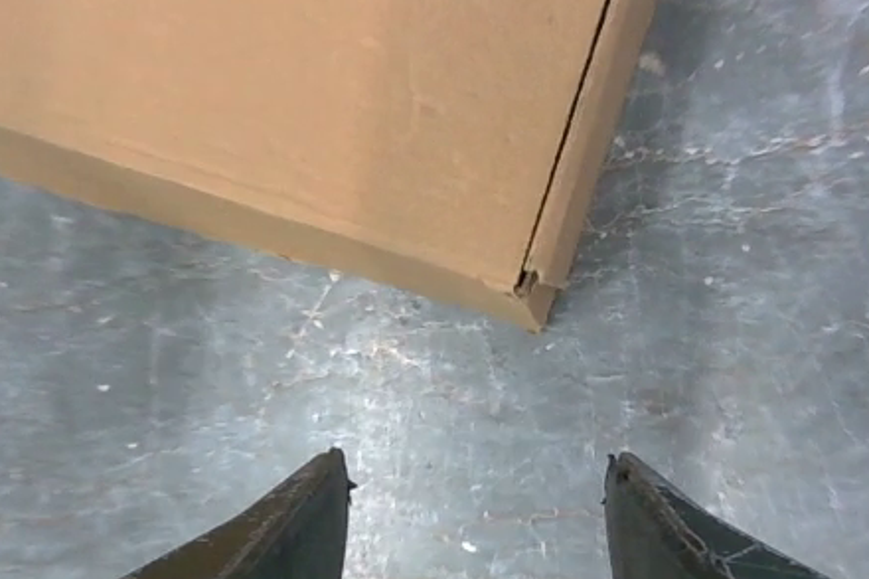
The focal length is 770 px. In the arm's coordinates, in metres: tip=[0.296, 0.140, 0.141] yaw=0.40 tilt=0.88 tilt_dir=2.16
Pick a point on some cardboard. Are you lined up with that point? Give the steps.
Cardboard: at (376, 95)
Spot straight below the gripper: (555, 423)
Error right in the image ≈ -0.041 m
Error up in the image ≈ 0.095 m
Image right, in the arm's axes = (cos(yaw), sin(yaw)) = (cos(0.40), sin(0.40)) = (0.921, 0.389)
Image up, in the arm's axes = (-sin(yaw), cos(yaw)) = (-0.389, 0.921)
Move = error right * image right + error up * image up = -0.041 * (0.921, 0.389) + 0.095 * (-0.389, 0.921) = (-0.075, 0.072) m
New position = tip + move = (0.296, 0.140) + (-0.075, 0.072) = (0.221, 0.212) m
Distance to move = sqrt((-0.075)^2 + 0.072^2) = 0.104 m
Lined up (within 0.02 m)? 0.104 >= 0.02, so no
